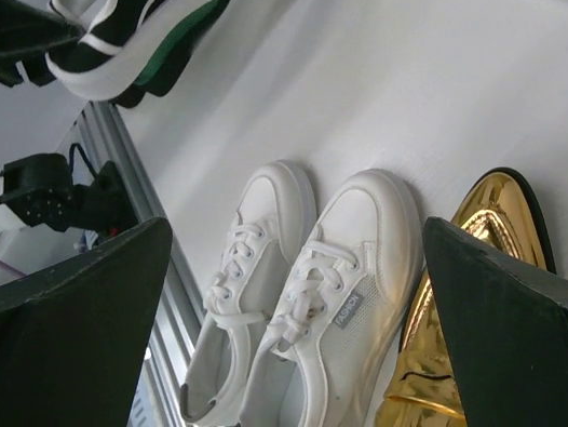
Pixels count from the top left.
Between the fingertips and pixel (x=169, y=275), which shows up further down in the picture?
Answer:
pixel (x=169, y=275)
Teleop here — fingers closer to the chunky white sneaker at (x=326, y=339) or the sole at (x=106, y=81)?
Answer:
chunky white sneaker
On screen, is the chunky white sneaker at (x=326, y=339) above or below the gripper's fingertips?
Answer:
below
